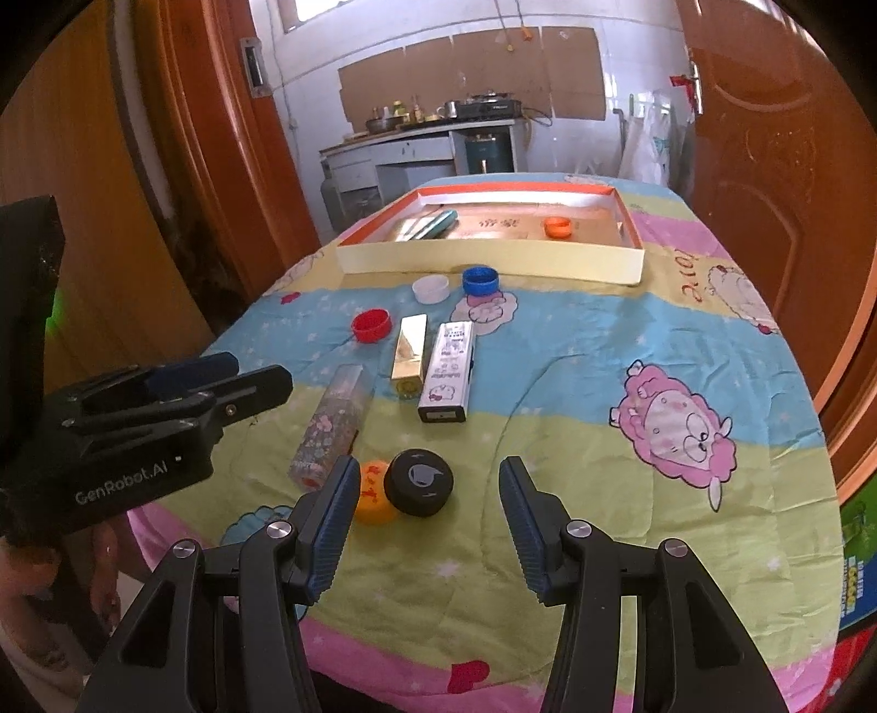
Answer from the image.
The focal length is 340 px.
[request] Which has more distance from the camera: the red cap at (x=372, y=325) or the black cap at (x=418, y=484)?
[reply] the red cap
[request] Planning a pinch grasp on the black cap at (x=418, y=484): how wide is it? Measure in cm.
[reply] approx. 2.9 cm
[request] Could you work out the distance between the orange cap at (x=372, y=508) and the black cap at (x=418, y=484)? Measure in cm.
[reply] approx. 2.4 cm
